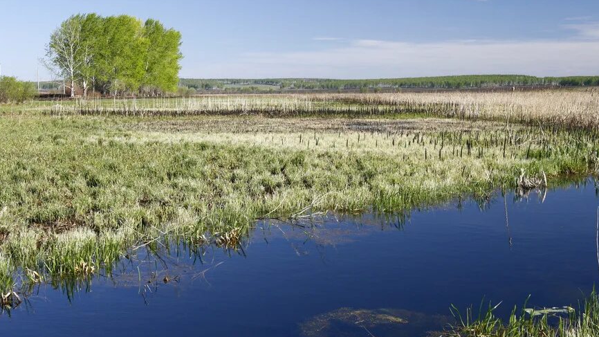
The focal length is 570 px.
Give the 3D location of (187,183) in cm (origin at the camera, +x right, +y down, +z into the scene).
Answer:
(-259, 35, 1317)

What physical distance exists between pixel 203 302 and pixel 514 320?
11.8 feet

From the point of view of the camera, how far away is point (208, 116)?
41.3 meters

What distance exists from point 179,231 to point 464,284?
483 centimetres

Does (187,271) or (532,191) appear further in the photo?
(532,191)

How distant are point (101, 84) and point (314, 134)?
59999 mm

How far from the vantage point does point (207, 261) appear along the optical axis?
28.6 feet

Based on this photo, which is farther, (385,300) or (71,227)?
(71,227)

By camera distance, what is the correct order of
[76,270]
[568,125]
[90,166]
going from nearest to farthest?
[76,270], [90,166], [568,125]

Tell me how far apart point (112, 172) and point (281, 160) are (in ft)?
15.7

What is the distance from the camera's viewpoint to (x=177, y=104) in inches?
1995

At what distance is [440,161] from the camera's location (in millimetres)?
17271

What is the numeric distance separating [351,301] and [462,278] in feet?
5.97

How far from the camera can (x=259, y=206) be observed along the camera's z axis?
11713mm

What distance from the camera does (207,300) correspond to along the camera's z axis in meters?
7.12

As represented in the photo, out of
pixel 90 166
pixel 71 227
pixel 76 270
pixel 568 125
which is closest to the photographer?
pixel 76 270

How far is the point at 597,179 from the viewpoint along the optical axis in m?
16.5

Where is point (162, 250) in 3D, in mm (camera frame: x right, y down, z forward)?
(-2197, 1324, 9190)

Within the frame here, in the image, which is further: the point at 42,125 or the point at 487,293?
the point at 42,125

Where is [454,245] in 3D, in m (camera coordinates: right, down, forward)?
(2.61, 1.29, 9.62)

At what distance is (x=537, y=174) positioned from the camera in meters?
16.1

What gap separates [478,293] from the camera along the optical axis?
7.28 metres

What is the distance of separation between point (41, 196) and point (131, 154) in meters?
5.66
